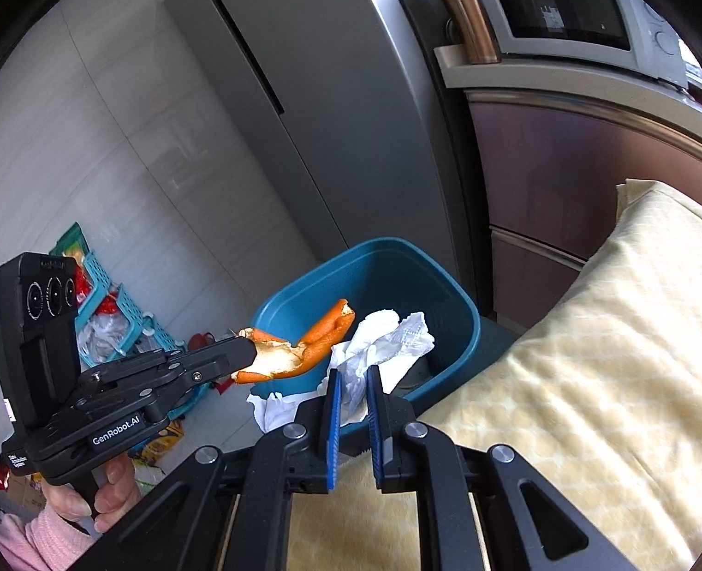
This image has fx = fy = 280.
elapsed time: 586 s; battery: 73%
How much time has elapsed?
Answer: 586 s
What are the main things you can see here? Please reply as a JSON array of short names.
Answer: ["trash bin", "orange peel", "crumpled tissue", "grippers", "hand", "microwave", "refrigerator", "drawers", "yellow patterned cloth", "basket rack"]
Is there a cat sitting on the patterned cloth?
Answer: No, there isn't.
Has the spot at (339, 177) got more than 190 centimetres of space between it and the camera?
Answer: no
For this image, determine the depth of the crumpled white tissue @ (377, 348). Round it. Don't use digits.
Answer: fourteen centimetres
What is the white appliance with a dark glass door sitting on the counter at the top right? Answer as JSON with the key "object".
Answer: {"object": "microwave"}
